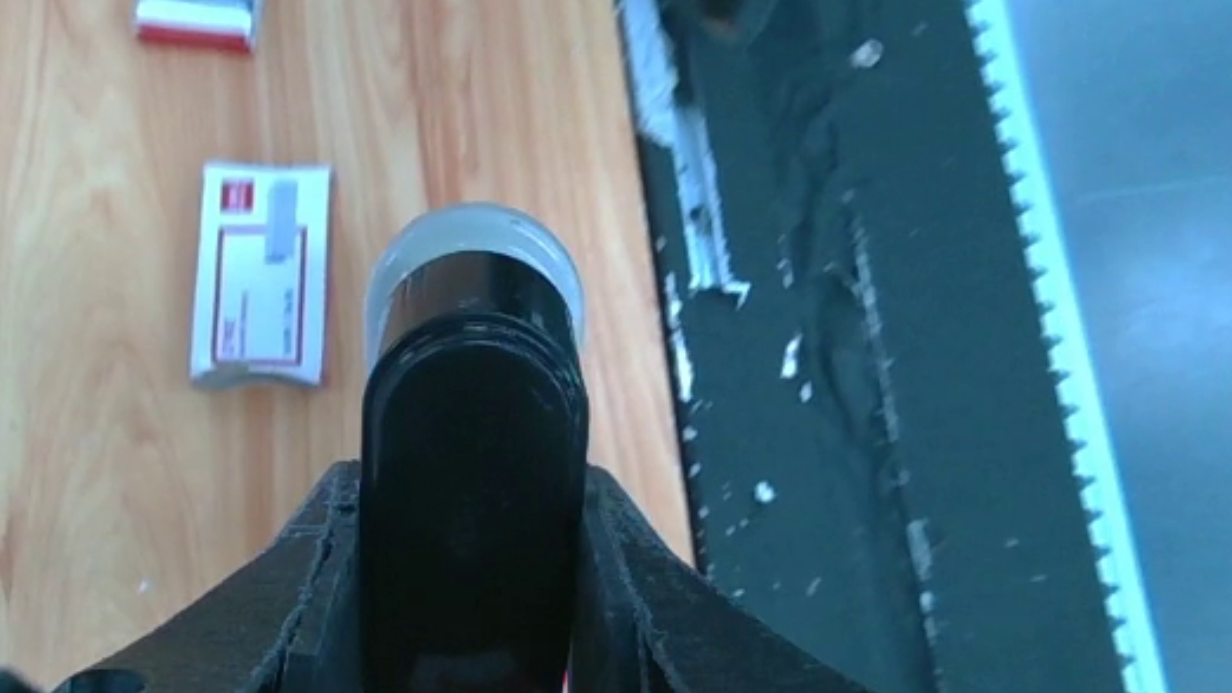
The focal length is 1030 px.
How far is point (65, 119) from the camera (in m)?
0.328
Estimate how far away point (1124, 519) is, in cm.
30.5
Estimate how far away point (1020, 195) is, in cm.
32.6
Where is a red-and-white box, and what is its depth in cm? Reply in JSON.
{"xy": [266, 204], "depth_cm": 31.1}
